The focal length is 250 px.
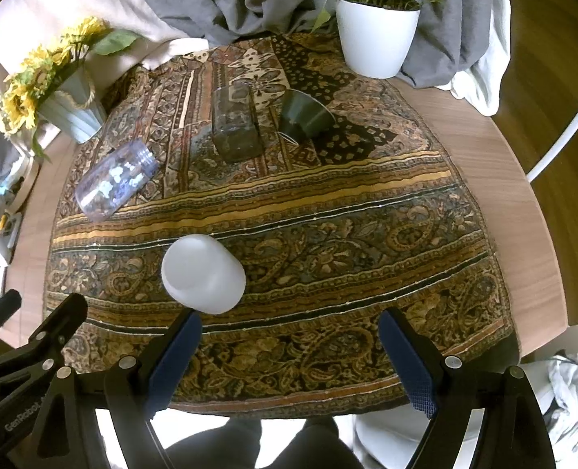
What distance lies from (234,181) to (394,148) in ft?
0.695

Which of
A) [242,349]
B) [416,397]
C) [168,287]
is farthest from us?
[242,349]

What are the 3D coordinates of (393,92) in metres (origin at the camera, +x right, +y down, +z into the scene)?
(0.178, -0.243, 0.352)

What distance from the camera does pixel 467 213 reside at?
251 mm

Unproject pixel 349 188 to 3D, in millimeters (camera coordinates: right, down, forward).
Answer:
(69, -53, 279)

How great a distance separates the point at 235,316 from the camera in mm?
233

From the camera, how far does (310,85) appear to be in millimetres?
370

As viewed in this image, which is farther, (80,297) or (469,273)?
(469,273)

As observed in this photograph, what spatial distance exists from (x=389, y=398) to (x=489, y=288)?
16.4 centimetres

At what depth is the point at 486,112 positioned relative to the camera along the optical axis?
324 mm

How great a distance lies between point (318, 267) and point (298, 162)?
5.28 inches

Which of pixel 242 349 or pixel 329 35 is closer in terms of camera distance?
pixel 242 349

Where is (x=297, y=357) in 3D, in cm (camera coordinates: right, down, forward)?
(0.8, 11.4, 21.2)

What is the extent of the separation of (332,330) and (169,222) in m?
0.224

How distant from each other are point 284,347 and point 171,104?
0.450 metres

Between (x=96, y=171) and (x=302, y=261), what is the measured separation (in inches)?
11.40

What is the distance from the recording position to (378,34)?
0.278 meters

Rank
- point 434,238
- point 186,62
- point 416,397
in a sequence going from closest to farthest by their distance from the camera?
point 416,397, point 434,238, point 186,62

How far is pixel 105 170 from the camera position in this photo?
255 millimetres

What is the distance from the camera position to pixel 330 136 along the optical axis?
1.033 ft

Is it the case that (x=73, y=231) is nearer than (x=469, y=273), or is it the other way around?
(x=469, y=273)

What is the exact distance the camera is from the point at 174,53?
1.400ft

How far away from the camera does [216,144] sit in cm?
27.1
